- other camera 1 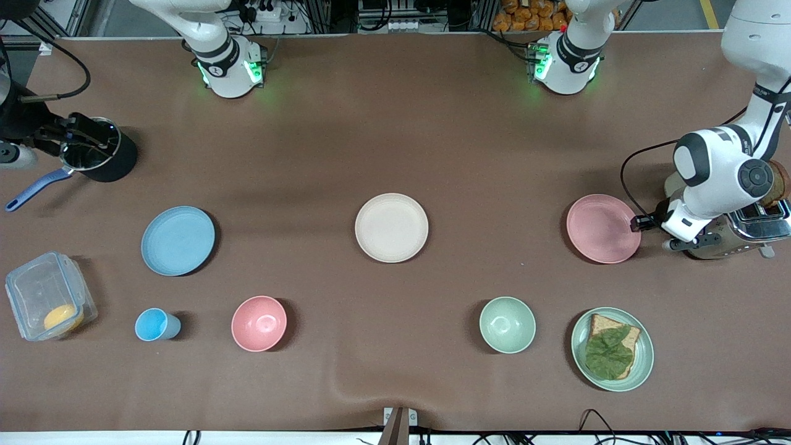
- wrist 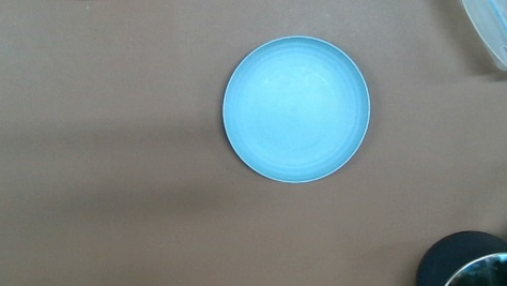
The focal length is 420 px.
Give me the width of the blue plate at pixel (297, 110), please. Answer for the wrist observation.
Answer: 20.2 cm
